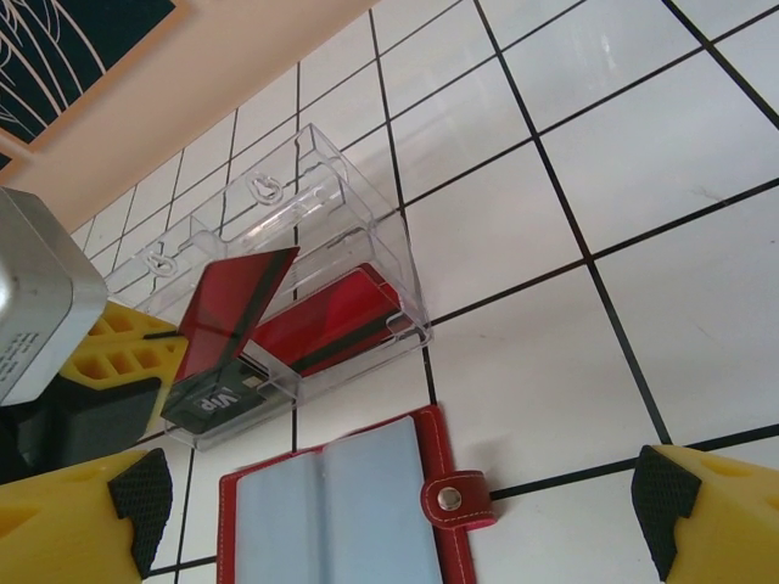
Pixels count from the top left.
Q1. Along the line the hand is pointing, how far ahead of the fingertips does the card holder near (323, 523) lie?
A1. 105mm

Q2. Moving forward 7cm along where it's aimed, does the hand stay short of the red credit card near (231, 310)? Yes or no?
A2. Yes

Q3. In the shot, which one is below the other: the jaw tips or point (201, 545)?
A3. Point (201, 545)

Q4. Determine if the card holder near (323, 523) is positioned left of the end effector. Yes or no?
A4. Yes

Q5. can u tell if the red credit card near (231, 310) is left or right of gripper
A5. Left

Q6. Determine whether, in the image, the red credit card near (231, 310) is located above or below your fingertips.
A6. Above

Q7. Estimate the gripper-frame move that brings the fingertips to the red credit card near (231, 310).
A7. 75mm to the left; 32mm down; 128mm forward

